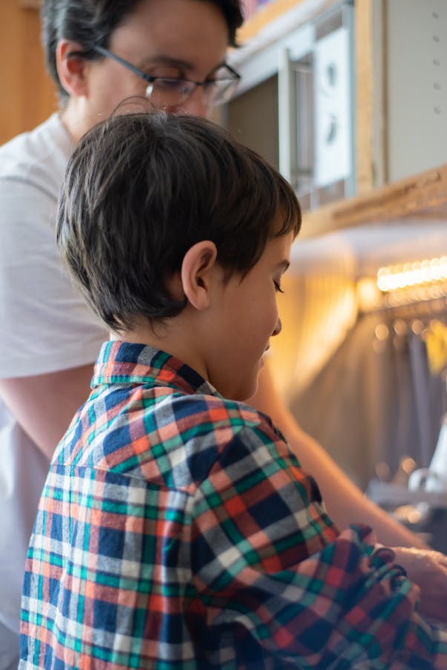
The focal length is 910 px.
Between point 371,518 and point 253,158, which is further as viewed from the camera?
point 371,518

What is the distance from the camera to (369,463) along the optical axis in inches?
85.6

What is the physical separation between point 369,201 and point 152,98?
462mm

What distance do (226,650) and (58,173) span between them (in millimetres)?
600

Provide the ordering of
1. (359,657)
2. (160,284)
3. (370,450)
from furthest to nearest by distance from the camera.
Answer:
(370,450)
(160,284)
(359,657)

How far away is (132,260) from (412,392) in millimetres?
1393

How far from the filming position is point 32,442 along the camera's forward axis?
3.46 feet

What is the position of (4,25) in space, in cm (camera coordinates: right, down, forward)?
(-49, -70, 204)

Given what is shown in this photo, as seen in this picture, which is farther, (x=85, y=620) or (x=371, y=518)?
(x=371, y=518)

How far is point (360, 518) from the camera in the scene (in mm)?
1100

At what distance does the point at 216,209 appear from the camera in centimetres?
73

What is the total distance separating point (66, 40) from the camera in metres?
1.11

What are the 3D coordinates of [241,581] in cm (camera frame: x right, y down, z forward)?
(1, 17, 62)

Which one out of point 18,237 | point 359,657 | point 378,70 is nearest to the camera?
point 359,657

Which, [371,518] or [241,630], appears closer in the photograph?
[241,630]

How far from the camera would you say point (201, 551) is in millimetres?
641

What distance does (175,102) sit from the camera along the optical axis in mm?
1098

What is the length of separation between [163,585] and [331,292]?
156 centimetres

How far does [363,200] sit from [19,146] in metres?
0.57

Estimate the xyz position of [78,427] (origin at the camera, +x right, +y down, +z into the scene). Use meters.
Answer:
(-0.12, 0.08, 0.77)

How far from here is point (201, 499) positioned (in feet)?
2.09

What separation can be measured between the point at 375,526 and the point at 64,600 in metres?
0.47

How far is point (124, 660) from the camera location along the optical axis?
0.67 metres
